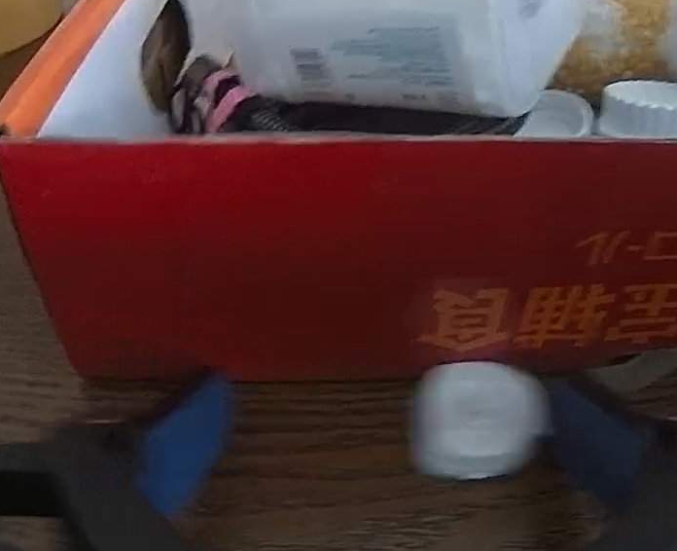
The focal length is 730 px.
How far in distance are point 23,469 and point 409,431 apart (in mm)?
97

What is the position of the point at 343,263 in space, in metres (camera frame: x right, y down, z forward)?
(0.001, -0.002, 0.144)

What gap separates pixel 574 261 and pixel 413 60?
60 mm

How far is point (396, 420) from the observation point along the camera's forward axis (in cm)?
16.6

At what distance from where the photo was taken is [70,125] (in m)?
0.16

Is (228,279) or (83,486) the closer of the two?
(83,486)

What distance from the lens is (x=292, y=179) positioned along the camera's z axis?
0.13 meters

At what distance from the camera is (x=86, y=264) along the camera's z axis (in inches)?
5.74

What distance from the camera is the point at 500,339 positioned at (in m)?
0.16

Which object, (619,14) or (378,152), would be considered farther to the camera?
(619,14)

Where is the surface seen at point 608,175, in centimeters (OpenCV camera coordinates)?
(5.0, -1.8, 12.7)

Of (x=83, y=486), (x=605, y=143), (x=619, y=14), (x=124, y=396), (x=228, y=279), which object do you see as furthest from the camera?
(x=619, y=14)

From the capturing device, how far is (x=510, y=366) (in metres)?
0.17

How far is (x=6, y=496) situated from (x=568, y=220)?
4.27 inches

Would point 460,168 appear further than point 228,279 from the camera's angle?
No

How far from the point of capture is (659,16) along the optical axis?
21.4 cm

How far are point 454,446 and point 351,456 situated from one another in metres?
0.02

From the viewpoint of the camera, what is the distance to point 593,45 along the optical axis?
0.718 feet

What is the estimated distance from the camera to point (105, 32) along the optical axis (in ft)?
0.60

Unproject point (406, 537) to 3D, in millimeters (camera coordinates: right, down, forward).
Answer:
(13, 55, 144)

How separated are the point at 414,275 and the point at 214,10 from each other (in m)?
0.20

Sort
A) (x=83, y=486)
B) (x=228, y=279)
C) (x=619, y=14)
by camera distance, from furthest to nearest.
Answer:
(x=619, y=14), (x=228, y=279), (x=83, y=486)
